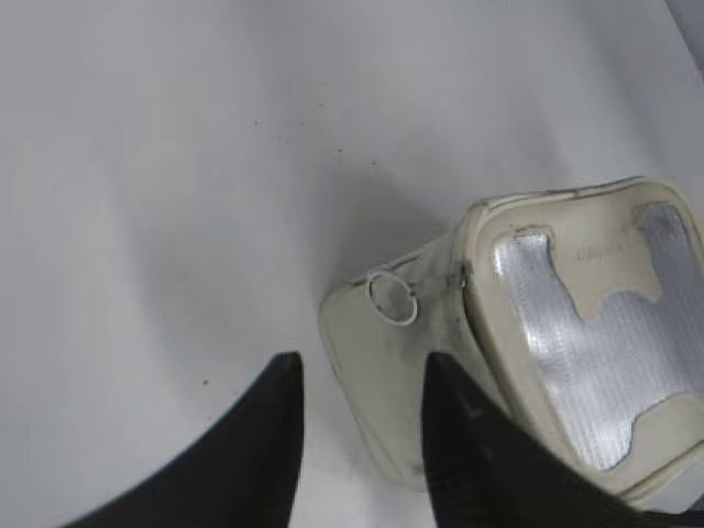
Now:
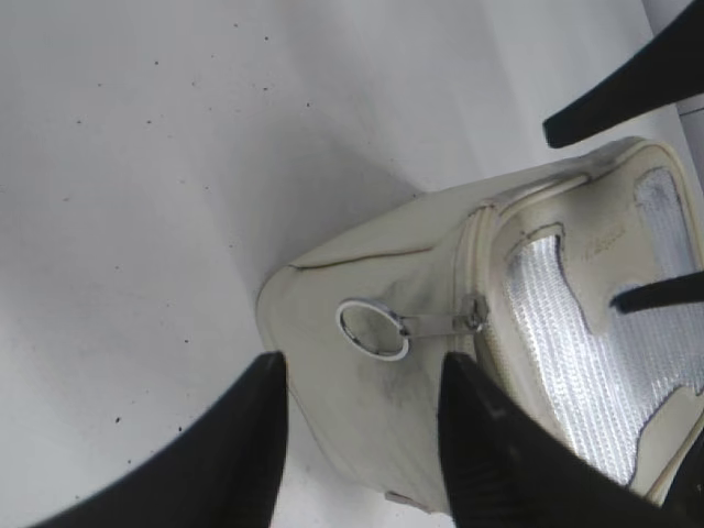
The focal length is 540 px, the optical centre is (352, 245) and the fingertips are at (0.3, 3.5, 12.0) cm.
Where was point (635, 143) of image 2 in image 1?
[633, 178]
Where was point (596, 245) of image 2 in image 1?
[589, 252]
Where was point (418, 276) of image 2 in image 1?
[429, 253]
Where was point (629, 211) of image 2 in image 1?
[627, 232]
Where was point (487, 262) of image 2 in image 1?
[475, 238]
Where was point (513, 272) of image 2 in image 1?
[502, 254]
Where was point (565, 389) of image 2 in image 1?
[553, 360]
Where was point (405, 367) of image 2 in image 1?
[417, 330]
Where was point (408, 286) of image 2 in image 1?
[422, 263]
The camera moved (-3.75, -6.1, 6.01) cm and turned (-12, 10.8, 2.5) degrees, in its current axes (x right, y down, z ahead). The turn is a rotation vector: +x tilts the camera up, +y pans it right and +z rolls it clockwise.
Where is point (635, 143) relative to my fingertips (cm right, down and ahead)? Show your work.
Match in image 1: (633, 178)
Lens distortion: small
Without the rotation = (633, 178) rotated by (12, -10.8, -2.5) degrees = (519, 58)
Shift in x = 519 - 635 = -116 px
Pixels from centre = 519 - 352 = 167 px
Depth = (focal length * move right - pixels from centre * move ahead) / shift = (540 * (-3.75) - 167 * 6.01) / (-116) = (-2025 - 1003.67) / (-116) = -3028.67 / (-116) = 26.1 cm
Right of the camera = (x - centre x) * depth / focal length = (635 - 352) * 26.1 / 540 = 13.7 cm
Down from the camera = (y - centre y) * depth / focal length = (143 - 245) * 26.1 / 540 = -4.9 cm
From the fingertips = (right, down, depth) - fingertips = (13.7, -4.9, 26.1) - (0.3, 3.5, 12.0) = (13.4, -8.4, 14.1) cm
Between the fingers? no
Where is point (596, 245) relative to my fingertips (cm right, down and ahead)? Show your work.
Match in image 1: (589, 252)
Lens distortion: small
Without the rotation = (589, 252) rotated by (12, -10.8, -2.5) degrees = (477, 132)
Shift in x = 477 - 596 = -119 px
Pixels from centre = 477 - 352 = 125 px
Depth = (focal length * move right - pixels from centre * move ahead) / shift = (540 * (-3.75) - 125 * 6.01) / (-119) = (-2025 - 751.25) / (-119) = -2776.25 / (-119) = 23.3 cm
Right of the camera = (x - centre x) * depth / focal length = (596 - 352) * 23.3 / 540 = 10.5 cm
Down from the camera = (y - centre y) * depth / focal length = (245 - 245) * 23.3 / 540 = 0.0 cm
From the fingertips = (right, down, depth) - fingertips = (10.5, 0.0, 23.3) - (0.3, 3.5, 12.0) = (10.2, -3.5, 11.3) cm
Between the fingers? no
